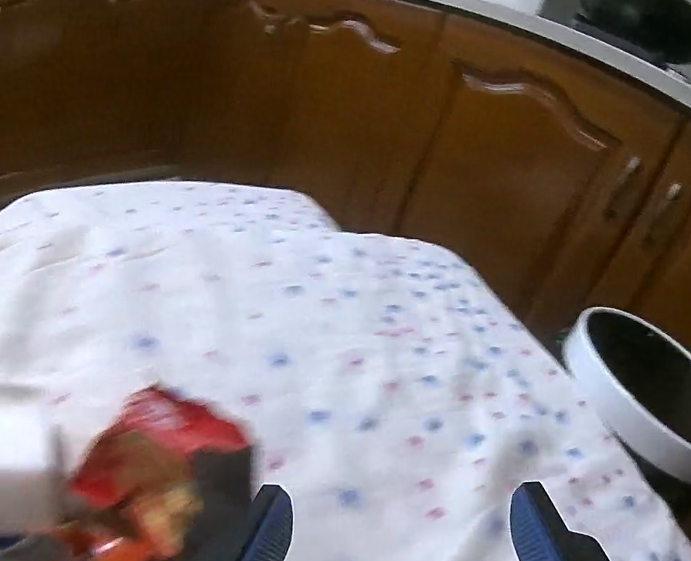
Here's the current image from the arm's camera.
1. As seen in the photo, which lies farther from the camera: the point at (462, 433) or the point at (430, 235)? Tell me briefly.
The point at (430, 235) is the more distant one.
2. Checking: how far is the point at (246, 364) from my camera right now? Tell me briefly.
Looks like 27 cm.
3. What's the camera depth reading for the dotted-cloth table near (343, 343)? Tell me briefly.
Estimated at 31 cm.
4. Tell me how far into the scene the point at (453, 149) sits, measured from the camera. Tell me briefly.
Maybe 82 cm.
